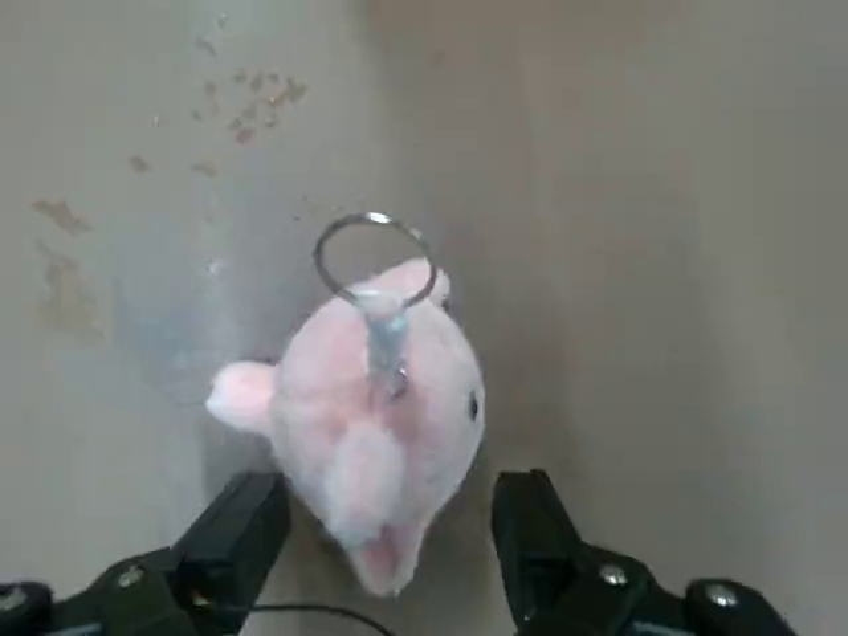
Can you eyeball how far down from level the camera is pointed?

About 81°

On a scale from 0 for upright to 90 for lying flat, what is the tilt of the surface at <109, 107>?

About 90°

